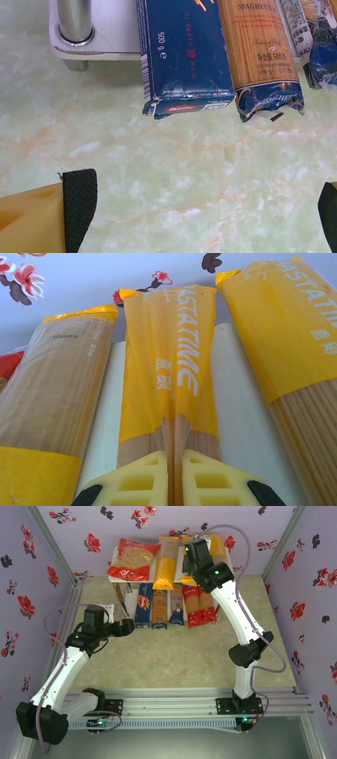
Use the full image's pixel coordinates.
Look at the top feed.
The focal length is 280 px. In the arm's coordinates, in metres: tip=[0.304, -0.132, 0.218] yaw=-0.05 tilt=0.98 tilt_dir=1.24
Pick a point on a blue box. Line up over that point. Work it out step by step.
Blue box: pixel (178, 9)
Spot straight below the gripper: (124, 198)
Offset right in the picture ≈ 0.012 m
Offset up in the picture ≈ 0.146 m
Picture right, in the arm's axes = (cos(yaw), sin(yaw)) = (cos(-0.05), sin(-0.05)) = (0.999, -0.050)
Picture up, in the arm's axes = (-sin(yaw), cos(yaw)) = (0.050, 0.999)
Move = offset right · picture right + offset up · picture up = 0.012 · (0.999, -0.050) + 0.146 · (0.050, 0.999) = (0.019, 0.145) m
Goal = tip + move = (0.304, -0.132) + (0.019, 0.145) = (0.323, 0.013) m
Length of the move = √(0.019² + 0.145²) = 0.146 m
Already lined up (within 0.02 m)? 0.146 ≥ 0.02, so no
